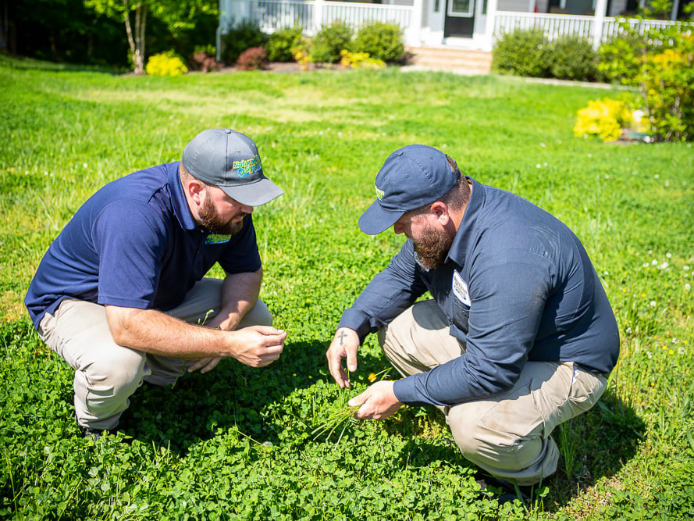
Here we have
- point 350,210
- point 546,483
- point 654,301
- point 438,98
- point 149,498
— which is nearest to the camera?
point 149,498

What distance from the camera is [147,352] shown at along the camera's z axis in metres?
3.07

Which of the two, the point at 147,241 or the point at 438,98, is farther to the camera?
the point at 438,98

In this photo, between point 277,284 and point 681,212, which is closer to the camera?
point 277,284

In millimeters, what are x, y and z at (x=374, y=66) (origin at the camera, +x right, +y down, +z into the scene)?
(850, -6012, 18554)

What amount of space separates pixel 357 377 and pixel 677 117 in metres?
10.3

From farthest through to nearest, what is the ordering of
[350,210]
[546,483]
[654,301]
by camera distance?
[350,210] > [654,301] > [546,483]

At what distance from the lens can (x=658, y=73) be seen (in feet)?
36.2

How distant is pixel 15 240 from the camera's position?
209 inches

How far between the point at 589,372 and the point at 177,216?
2.22m

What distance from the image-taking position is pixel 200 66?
20173 millimetres

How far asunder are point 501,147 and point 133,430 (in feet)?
27.8

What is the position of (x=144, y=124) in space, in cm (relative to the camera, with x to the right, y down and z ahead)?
(-341, -228, 1009)

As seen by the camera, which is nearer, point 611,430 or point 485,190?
point 485,190

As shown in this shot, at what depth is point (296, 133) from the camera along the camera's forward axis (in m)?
10.4

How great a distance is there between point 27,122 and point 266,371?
7.92 metres

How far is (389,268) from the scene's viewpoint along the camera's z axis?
3.50 meters

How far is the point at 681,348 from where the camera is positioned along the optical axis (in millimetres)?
4205

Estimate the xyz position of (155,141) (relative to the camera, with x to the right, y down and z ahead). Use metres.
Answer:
(-2.80, -1.74, 8.78)

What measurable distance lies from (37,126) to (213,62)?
11.5 meters

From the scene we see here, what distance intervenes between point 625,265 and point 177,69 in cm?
1661

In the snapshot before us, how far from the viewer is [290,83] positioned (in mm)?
16052

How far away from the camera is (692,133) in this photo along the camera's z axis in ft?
37.7
